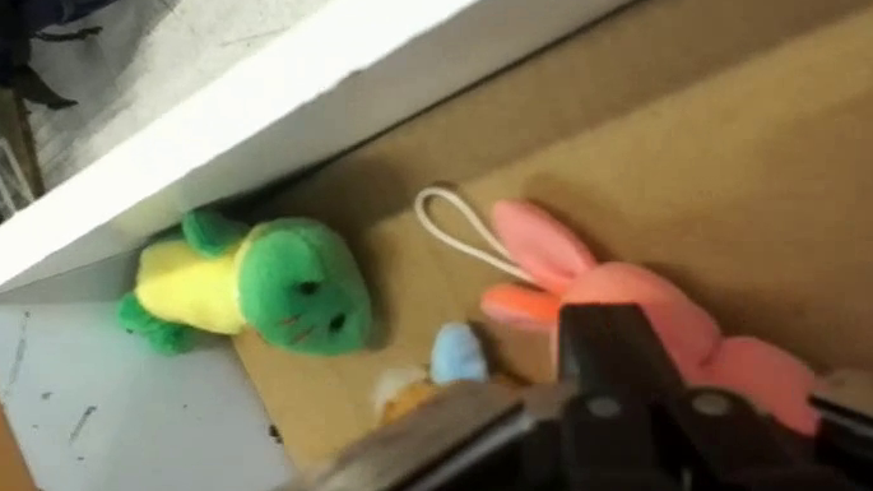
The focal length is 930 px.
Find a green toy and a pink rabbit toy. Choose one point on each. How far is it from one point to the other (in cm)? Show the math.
Green toy: pixel (227, 279), depth ≈ 24.3 cm
Pink rabbit toy: pixel (742, 365), depth ≈ 18.4 cm
Gap across the image ≈ 11.7 cm
Depth gap = 24.3 - 18.4 = 5.9 cm
Straight-line distance = sqrt(gap across the image^2 + depth gap^2) = sqrt(11.7^2 + 5.9^2) = 13.1 cm
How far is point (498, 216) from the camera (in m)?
0.214
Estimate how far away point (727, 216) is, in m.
0.192
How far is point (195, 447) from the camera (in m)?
0.281
